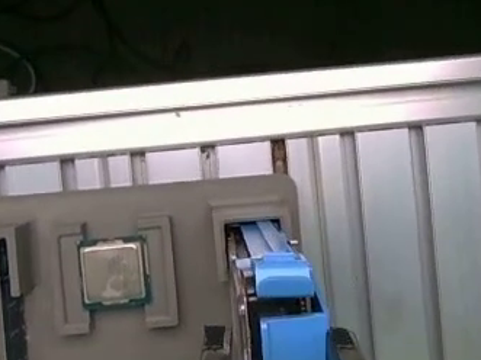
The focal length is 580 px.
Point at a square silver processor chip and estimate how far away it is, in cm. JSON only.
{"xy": [115, 279], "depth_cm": 30.5}
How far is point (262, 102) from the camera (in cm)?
33.0
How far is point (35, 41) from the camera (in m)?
1.15
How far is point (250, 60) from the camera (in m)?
1.16
